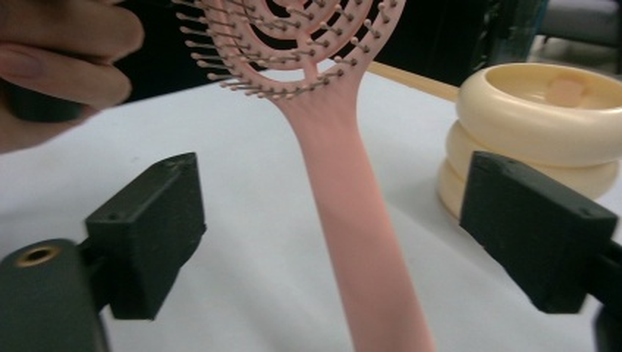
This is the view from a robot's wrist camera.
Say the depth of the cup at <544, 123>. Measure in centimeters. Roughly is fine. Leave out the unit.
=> 17
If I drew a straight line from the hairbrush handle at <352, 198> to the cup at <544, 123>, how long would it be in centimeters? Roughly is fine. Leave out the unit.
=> 13
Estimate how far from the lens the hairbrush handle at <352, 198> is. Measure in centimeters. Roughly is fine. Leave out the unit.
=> 12
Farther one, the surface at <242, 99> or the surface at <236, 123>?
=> surface at <242, 99>
